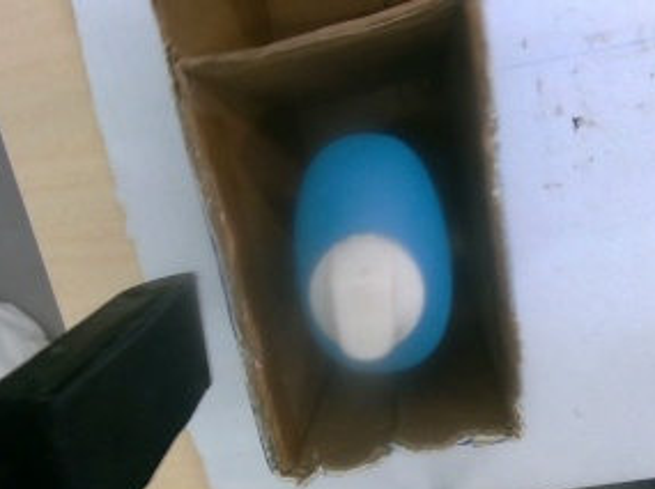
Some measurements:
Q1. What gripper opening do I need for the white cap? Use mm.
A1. 32 mm

